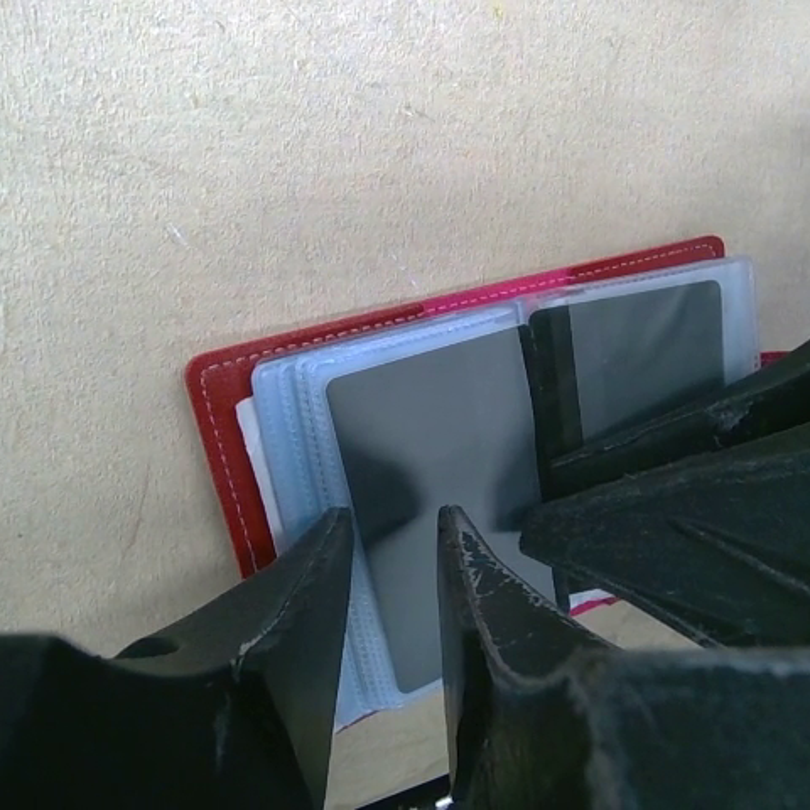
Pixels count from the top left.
(1) Sideways distance, fingertips to the red card holder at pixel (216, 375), in centimeters? Answer in a sentence.
Solution: The side-to-side move that centers the gripper on the red card holder is 3.7 centimetres to the left.
(2) Distance of the red card holder from the lens, in centimeters? Answer in a sentence.
Solution: Judging by eye, the red card holder is 13.9 centimetres from the camera.
